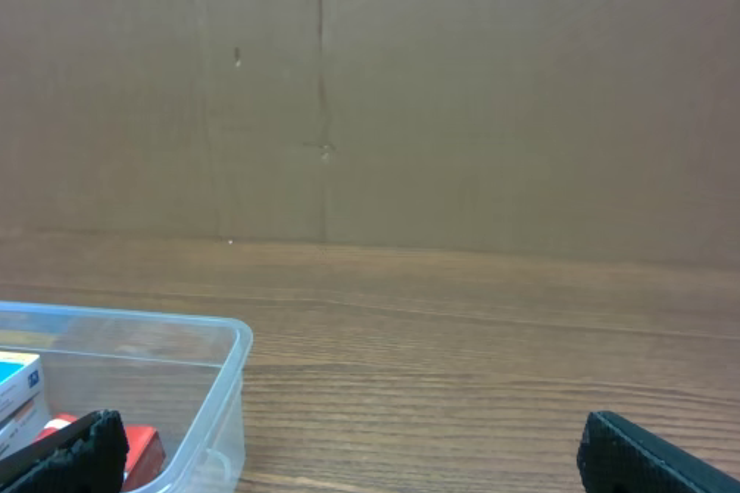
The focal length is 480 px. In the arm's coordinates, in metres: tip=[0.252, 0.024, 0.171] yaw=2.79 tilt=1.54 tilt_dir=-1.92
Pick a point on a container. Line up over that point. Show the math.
Container: at (149, 365)
Spot straight below the gripper: below the picture
Error right in the picture ~ -0.129 m
Error up in the picture ~ 0.177 m
Picture right, in the arm's axes = (cos(yaw), sin(yaw)) = (cos(2.79), sin(2.79)) = (-0.939, 0.344)
Picture up, in the arm's axes = (-sin(yaw), cos(yaw)) = (-0.344, -0.939)
Move = error right * picture right + error up * picture up = -0.129 * (-0.939, 0.344) + 0.177 * (-0.344, -0.939) = (0.060, -0.211) m
New position = tip + move = (0.252, 0.024) + (0.060, -0.211) = (0.312, -0.187) m
Distance to move = sqrt(0.060**2 + (-0.211)**2) = 0.219 m
Lined up to begin with (within 0.02 m)? 0.219 >= 0.02, so no
